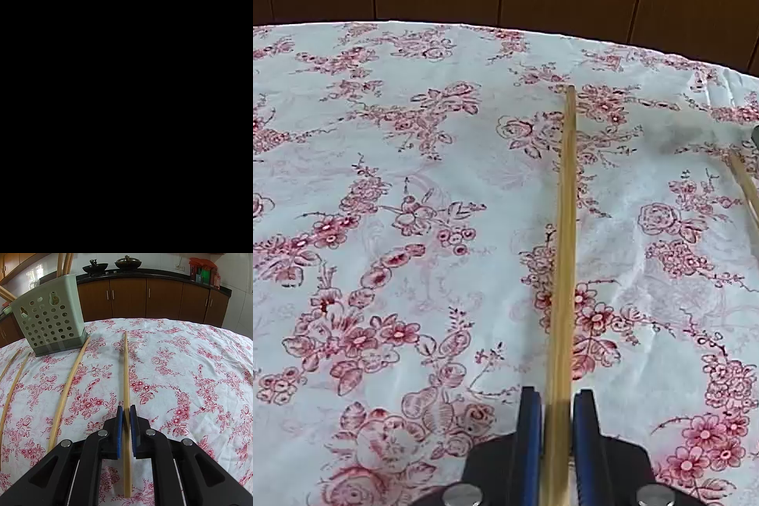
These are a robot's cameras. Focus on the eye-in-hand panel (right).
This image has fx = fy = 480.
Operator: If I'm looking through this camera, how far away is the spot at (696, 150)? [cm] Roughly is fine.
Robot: 22
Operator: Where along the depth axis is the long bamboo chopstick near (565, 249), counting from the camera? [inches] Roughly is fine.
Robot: 6
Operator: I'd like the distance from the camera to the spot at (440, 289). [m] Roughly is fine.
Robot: 0.15
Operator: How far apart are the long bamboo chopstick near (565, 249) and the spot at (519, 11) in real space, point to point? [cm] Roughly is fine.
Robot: 126
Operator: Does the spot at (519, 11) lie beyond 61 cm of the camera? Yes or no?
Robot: Yes.
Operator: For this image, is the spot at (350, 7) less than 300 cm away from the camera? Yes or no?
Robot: Yes.
